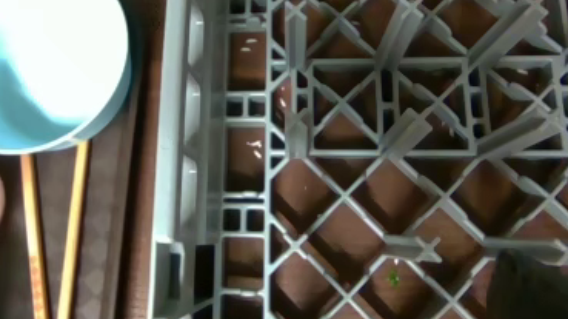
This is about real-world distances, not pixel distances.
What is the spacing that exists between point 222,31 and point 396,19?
106 millimetres

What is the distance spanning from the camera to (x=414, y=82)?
303 mm

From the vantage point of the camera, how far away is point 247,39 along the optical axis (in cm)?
31.4

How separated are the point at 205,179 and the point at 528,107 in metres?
0.184

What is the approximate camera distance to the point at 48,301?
0.294 metres

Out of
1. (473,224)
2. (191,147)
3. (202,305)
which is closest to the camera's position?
(191,147)

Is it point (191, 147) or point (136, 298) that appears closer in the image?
point (191, 147)

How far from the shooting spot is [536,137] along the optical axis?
0.796 ft

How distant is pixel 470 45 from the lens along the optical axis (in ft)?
1.022

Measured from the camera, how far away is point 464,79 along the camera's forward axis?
0.295m

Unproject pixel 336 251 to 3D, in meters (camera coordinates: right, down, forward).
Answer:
(0.029, 0.052, 0.298)

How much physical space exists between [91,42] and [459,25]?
0.234 metres

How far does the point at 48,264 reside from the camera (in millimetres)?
299

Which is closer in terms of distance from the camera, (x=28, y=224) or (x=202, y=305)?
(x=202, y=305)

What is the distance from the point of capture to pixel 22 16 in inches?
11.62

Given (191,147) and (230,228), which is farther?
(230,228)

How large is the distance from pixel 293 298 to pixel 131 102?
0.156 metres

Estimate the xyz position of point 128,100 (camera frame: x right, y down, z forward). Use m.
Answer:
(-0.102, -0.038, 0.315)

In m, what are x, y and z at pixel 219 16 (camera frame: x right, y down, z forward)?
(-0.038, -0.084, 0.286)

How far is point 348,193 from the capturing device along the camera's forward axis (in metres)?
0.291

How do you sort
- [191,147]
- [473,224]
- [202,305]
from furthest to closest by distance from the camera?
[473,224] → [202,305] → [191,147]

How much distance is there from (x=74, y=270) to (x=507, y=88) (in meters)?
0.275

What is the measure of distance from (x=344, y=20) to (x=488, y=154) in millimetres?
111
